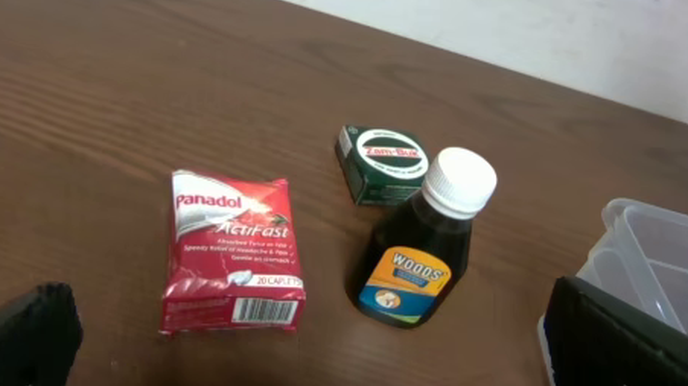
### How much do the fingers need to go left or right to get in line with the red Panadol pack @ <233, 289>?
left by 1.2 inches

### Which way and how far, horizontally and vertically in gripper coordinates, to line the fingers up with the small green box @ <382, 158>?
right by 2.4 inches, down by 4.1 inches

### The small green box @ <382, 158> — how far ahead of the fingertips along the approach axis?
9.6 inches

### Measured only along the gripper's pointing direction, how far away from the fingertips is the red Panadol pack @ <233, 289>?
4.3 inches

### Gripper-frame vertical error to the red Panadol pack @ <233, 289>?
down by 4.0 inches

